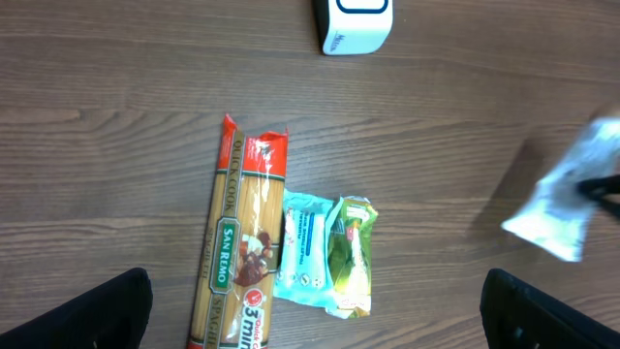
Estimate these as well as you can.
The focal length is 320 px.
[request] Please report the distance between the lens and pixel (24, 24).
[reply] 35.3 cm
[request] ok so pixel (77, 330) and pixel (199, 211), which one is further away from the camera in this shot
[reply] Pixel (199, 211)
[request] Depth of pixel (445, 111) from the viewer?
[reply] 48.3 cm
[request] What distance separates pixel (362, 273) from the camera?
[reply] 35.7 cm
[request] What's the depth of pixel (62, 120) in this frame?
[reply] 34.7 cm
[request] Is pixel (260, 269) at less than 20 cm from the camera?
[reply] Nope
